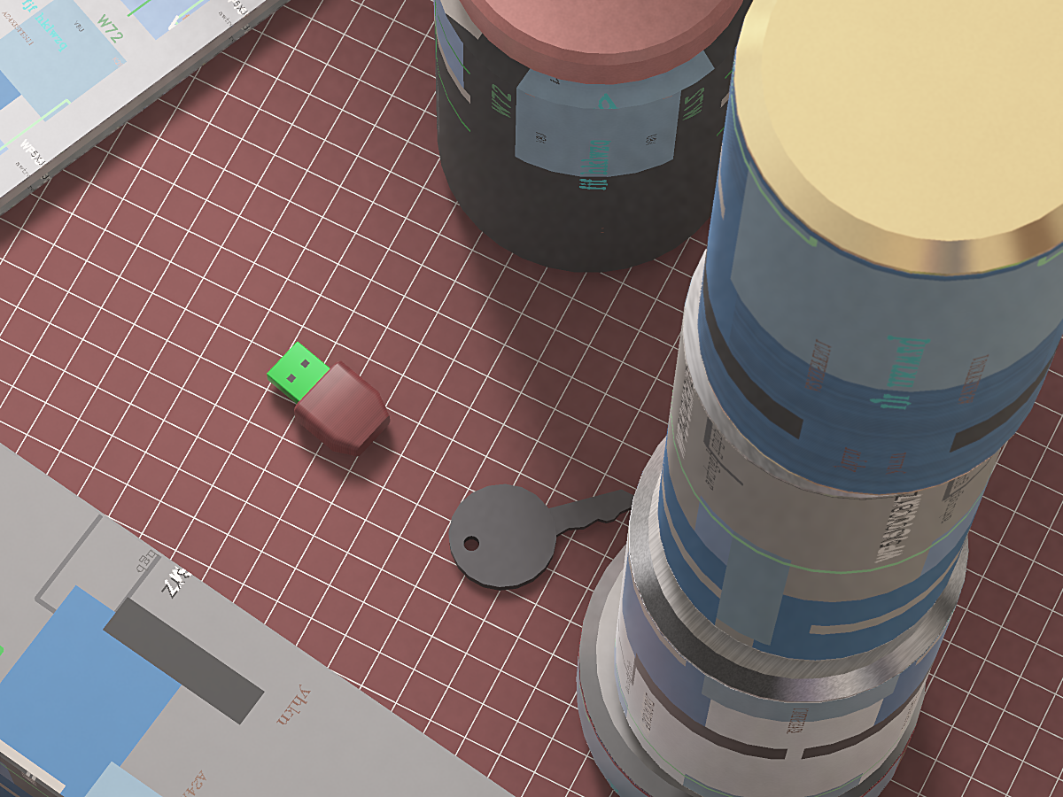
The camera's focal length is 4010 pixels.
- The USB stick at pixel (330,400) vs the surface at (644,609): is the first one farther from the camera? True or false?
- true
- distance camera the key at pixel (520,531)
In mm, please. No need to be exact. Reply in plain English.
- The camera depth at the key at pixel (520,531) is 1017 millimeters.
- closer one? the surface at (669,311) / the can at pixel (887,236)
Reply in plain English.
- Of the two, the surface at (669,311) and the can at pixel (887,236), the one nearest the camera is the can at pixel (887,236).
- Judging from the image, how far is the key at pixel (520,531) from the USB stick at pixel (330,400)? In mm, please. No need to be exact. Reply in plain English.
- Taking depth into account, the key at pixel (520,531) and the USB stick at pixel (330,400) are 59 millimeters apart.
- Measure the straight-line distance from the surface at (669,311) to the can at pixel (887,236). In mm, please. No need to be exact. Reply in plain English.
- A string stretched from the surface at (669,311) to the can at pixel (887,236) would measure 411 millimeters.
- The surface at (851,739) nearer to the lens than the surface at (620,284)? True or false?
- true
